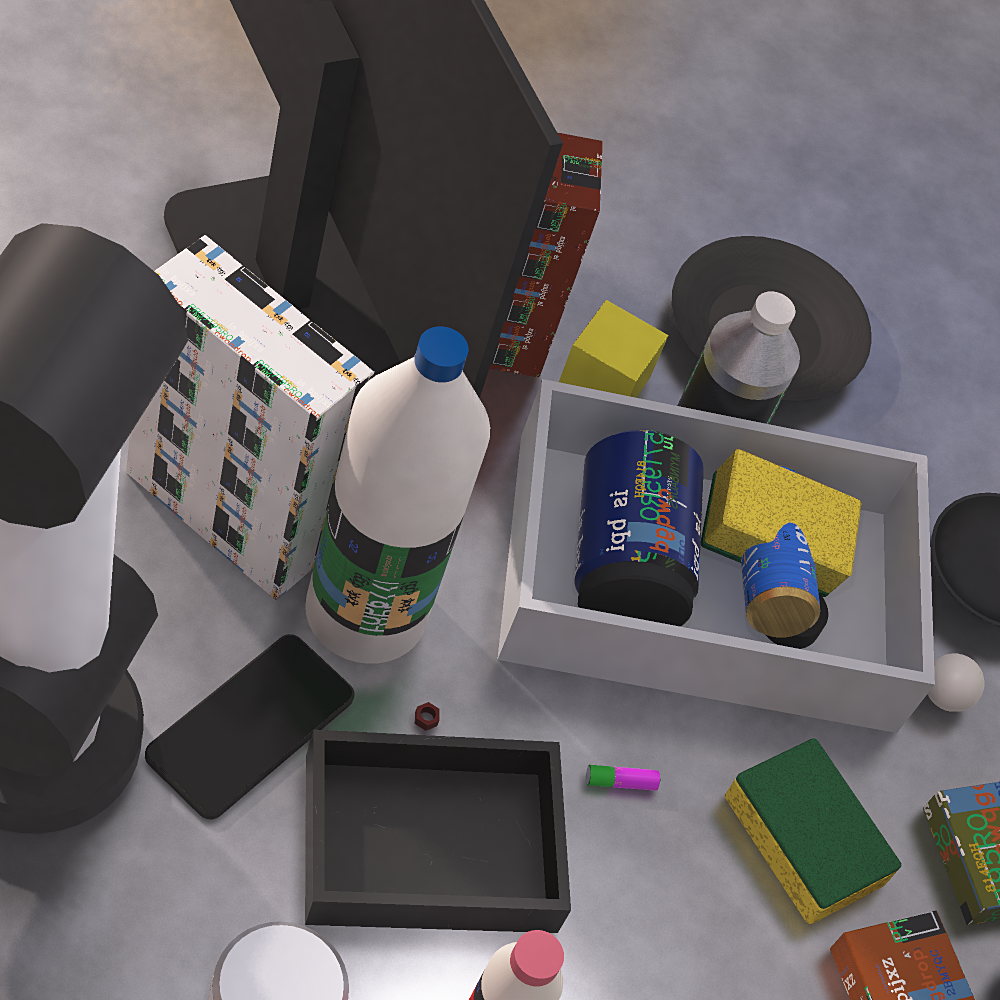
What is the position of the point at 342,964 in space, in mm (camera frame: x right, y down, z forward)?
(-99, 292, 1303)

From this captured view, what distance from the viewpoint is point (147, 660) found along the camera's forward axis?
142.9cm

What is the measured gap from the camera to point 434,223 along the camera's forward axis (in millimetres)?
1346

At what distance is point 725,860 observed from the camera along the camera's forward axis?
1434 mm

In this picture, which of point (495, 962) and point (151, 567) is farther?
point (151, 567)

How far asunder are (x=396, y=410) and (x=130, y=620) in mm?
209

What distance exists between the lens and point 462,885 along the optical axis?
4.531 feet

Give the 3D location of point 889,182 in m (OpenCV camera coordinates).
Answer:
(0.345, -0.281, 1.837)

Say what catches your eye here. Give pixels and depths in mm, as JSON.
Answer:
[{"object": "bottle", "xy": [397, 502], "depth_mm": 1295}, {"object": "ball", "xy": [956, 683], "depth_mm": 1508}]

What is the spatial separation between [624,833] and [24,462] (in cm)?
58.2

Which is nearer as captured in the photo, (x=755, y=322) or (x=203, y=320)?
(x=203, y=320)

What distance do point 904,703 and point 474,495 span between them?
351 millimetres

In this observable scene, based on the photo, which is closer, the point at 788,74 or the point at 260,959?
the point at 260,959

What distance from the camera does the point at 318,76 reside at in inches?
55.28

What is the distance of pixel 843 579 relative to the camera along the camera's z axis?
4.994 ft

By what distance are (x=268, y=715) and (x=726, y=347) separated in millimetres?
430

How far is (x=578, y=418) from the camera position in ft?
5.12

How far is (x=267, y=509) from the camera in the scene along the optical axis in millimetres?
1404
